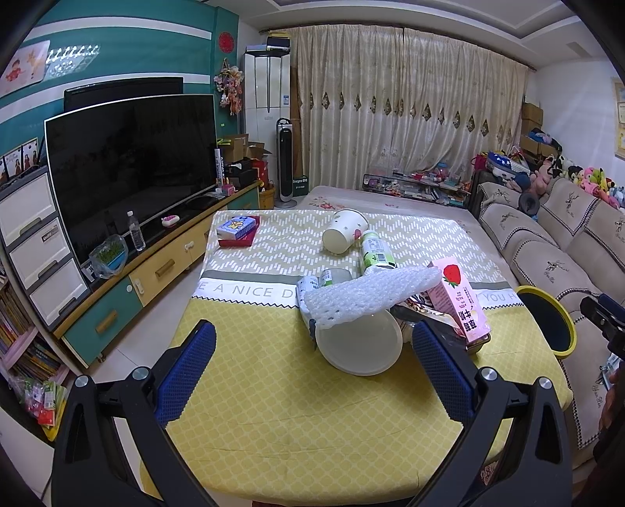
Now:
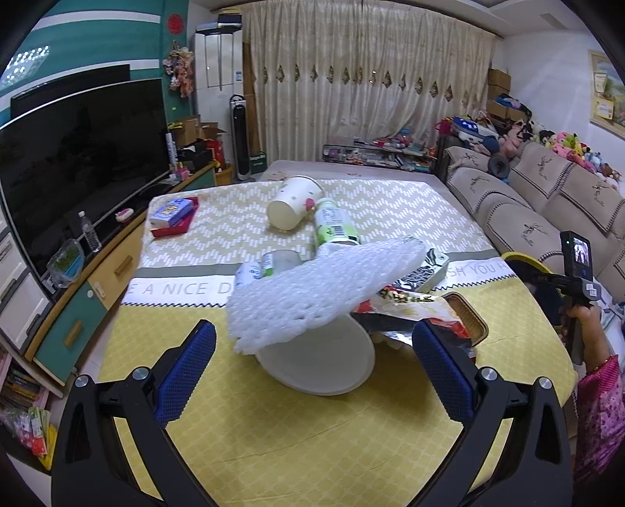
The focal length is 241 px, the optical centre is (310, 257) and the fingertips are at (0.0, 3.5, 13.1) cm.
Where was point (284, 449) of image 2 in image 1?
[328, 413]
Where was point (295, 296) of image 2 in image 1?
[356, 295]
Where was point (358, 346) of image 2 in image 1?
[392, 337]
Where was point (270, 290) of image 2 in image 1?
[338, 291]
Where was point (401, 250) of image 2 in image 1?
[425, 272]
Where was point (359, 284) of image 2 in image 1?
[397, 290]
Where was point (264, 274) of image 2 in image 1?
[325, 284]
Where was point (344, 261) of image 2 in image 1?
[387, 277]
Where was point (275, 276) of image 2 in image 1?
[338, 284]
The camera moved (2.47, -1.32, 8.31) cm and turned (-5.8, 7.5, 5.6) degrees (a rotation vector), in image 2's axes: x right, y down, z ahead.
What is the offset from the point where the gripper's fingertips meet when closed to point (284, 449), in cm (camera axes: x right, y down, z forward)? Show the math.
In image 1: (328, 413)
Lens distortion: too large to triangulate
Depth by eye ~ 14.0 cm
Right of the camera ~ -2.0 cm
Down from the camera ~ 14.8 cm
From the fingertips = (right, down, depth) - fingertips = (-2.0, 14.8, 14.0) - (0.0, 3.5, 13.1) = (-2.0, 11.3, 0.9) cm
Between the fingers? no
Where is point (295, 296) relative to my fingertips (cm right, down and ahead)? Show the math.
In image 1: (356, 295)
Lens distortion: small
With the camera's turn undone = (356, 295) rotated by (5.8, -7.5, -5.6) degrees = (326, 267)
Parallax in x = 326 - 295 = 31 px
Pixels from centre = 326 - 310 = 16 px
Depth = (focal length * move right - pixels from centre * move ahead) / parallax = (241 * 2.47 - 16 * 8.31) / 31 = (595.27 - 132.96) / 31 = 462.31 / 31 = 14.9 cm
Right of the camera = (x - centre x) * depth / focal length = (295 - 310) * 14.9 / 241 = -0.9 cm
Down from the camera = (y - centre y) * depth / focal length = (296 - 257) * 14.9 / 241 = 2.4 cm
From the fingertips = (right, down, depth) - fingertips = (-0.9, 2.4, 14.9) - (0.0, 3.5, 13.1) = (-0.9, -1.1, 1.8) cm
Between the fingers? no
